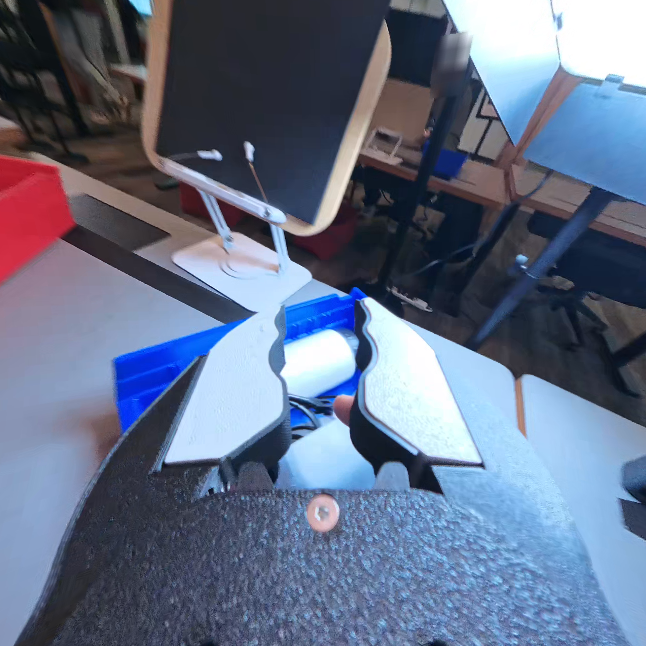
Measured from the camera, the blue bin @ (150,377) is 26.3 cm away.
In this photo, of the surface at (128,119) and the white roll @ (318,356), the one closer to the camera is the white roll @ (318,356).
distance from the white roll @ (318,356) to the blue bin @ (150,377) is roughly 17.0 cm
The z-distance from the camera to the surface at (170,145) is 39.7 cm.
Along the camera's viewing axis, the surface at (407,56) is 111.1 cm out.
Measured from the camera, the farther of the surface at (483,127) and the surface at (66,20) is the surface at (66,20).
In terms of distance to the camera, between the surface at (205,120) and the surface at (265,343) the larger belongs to the surface at (205,120).
